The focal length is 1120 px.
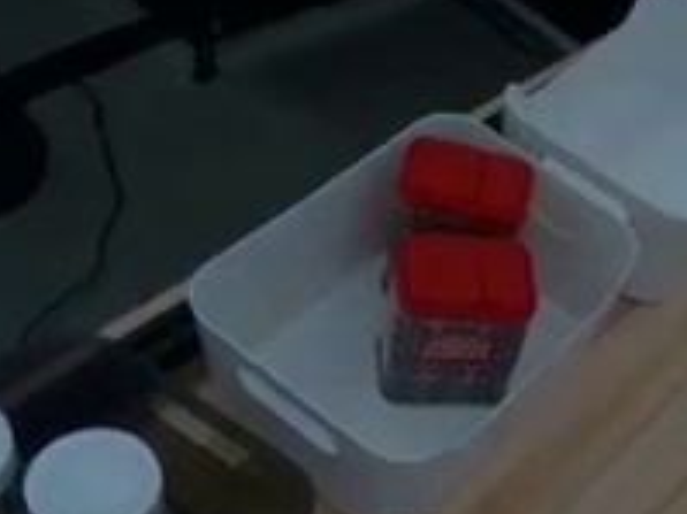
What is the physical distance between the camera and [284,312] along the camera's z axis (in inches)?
23.57

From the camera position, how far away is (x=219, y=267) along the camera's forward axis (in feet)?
1.781

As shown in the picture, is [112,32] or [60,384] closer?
[60,384]

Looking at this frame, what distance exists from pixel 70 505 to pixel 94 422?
89 millimetres

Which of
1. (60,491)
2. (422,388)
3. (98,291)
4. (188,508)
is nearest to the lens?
(60,491)

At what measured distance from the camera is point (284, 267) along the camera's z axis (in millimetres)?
581

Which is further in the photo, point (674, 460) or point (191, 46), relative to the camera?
point (191, 46)

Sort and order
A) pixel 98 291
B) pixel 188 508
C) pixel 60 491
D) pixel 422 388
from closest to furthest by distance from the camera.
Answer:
pixel 60 491
pixel 188 508
pixel 422 388
pixel 98 291

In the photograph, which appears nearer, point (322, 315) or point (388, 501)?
point (388, 501)

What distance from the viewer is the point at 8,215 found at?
1736 millimetres

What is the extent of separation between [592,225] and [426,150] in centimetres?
9.3

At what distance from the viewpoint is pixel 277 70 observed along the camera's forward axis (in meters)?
1.993

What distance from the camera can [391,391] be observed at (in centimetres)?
57.5

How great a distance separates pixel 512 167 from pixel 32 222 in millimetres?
1252

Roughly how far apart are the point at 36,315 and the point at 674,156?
1.144 m

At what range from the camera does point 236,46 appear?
202.2cm

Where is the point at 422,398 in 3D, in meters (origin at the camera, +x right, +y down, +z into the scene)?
(0.040, 0.072, 0.577)

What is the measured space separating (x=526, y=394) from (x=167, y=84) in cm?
147.8

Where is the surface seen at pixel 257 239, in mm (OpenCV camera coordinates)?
(-37, -7, 554)

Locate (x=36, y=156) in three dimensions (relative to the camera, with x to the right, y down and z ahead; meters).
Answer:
(-0.419, -0.135, 1.782)

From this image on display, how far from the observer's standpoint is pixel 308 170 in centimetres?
184.7

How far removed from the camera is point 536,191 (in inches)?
23.51

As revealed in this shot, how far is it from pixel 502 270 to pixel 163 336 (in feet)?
0.513
